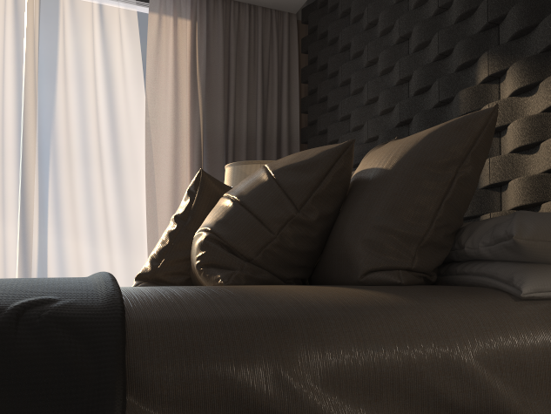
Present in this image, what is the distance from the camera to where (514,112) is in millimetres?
2582

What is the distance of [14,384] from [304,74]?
158 inches

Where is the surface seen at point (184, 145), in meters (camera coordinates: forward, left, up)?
(4.81, 0.54, 0.37)

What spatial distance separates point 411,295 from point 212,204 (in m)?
0.99

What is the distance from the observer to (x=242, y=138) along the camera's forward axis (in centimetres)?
500

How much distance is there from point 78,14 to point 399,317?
3747mm

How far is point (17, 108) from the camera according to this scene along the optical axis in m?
4.56

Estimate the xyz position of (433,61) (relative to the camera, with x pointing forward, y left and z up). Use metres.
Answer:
(3.22, -0.67, 0.62)

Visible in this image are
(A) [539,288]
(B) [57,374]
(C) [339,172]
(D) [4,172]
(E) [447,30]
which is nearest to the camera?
(B) [57,374]

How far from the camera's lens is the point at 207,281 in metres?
2.02

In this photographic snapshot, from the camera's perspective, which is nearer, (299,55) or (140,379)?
(140,379)

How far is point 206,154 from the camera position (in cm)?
491

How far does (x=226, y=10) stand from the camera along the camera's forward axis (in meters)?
5.12

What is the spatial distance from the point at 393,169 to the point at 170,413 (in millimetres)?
935

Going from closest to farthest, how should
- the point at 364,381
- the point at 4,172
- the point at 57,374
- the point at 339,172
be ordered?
the point at 57,374 < the point at 364,381 < the point at 339,172 < the point at 4,172

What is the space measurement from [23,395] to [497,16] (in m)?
2.11

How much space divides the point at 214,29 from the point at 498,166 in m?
2.83

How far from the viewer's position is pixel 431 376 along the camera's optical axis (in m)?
1.42

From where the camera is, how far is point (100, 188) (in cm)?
465

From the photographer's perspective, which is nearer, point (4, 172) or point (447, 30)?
point (447, 30)

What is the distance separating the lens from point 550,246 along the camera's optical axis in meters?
1.67

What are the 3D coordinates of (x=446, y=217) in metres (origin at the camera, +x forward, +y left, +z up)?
(1.93, -0.44, -0.03)

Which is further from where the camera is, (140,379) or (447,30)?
(447,30)
